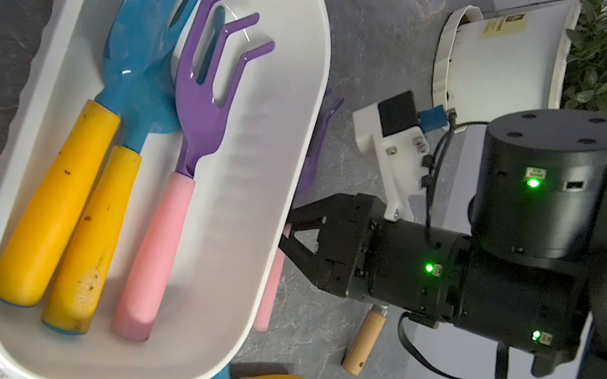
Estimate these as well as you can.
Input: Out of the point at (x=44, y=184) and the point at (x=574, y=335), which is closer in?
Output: Should be the point at (x=44, y=184).
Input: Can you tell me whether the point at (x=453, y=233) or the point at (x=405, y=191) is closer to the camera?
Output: Closer: the point at (x=453, y=233)
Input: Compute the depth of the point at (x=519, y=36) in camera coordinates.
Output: Depth: 55.1 cm.
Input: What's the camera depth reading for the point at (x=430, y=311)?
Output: Maybe 24.4 cm.
